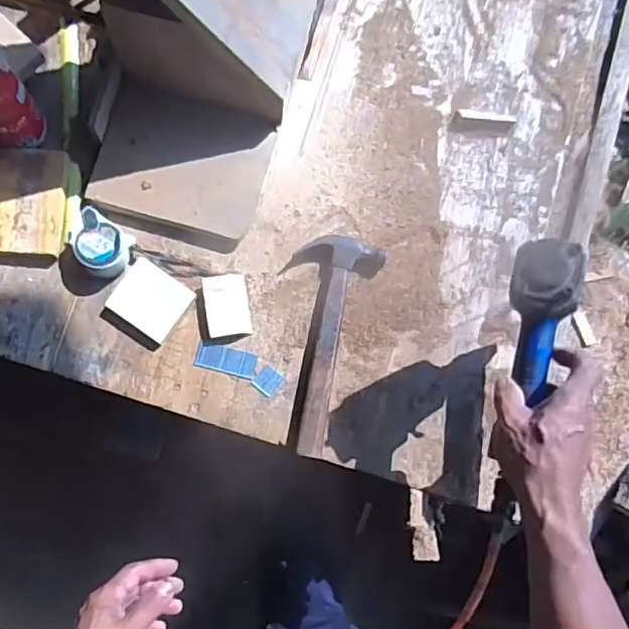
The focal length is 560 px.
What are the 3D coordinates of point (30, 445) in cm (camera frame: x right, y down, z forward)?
(-60.6, 27.7, 113.2)

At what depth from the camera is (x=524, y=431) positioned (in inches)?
17.96

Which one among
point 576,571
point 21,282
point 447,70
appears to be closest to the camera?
point 576,571

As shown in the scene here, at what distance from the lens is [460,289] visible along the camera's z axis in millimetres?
699

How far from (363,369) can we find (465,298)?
15.2 centimetres

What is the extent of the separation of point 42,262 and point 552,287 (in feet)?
1.738

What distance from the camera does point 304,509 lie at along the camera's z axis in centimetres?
119.3

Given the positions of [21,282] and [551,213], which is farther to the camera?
[551,213]

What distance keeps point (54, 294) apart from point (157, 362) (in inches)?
5.56

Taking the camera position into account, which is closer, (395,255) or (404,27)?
(395,255)

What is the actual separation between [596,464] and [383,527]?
0.450 metres

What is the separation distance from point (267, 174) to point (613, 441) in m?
0.650

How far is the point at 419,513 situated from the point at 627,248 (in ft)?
1.803

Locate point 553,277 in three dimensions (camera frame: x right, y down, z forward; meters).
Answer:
(0.197, -0.029, 0.494)

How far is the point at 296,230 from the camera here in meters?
0.698

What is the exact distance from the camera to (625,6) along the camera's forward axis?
2.714 ft

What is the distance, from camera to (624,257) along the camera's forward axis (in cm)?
98.6

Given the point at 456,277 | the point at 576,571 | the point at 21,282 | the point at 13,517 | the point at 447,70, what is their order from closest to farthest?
1. the point at 576,571
2. the point at 21,282
3. the point at 456,277
4. the point at 447,70
5. the point at 13,517

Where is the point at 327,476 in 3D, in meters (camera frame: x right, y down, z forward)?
(0.028, 0.354, 1.203)

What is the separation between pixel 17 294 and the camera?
62.0 centimetres

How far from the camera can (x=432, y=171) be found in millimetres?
735

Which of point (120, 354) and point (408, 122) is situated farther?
point (408, 122)

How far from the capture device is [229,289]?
0.666m
